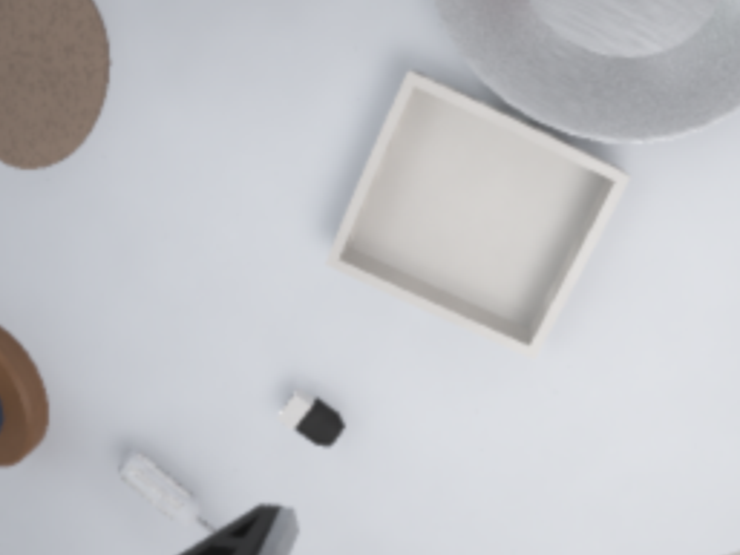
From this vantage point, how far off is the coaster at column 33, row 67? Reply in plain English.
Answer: The depth is 33.5cm.
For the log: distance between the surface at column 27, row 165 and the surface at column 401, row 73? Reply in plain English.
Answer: 20.3cm
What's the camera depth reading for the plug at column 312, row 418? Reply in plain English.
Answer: About 34.4cm from the camera.
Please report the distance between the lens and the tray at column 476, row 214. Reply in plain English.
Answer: Its depth is about 31.3cm.
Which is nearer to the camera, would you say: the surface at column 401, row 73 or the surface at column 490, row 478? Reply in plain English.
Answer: The nearer one is the surface at column 401, row 73.
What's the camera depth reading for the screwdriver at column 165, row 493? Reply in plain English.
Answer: About 37.5cm from the camera.
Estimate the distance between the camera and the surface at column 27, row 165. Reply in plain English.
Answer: It's roughly 35.1cm from the lens.
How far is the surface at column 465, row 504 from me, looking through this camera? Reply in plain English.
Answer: I'd estimate 36.1cm.
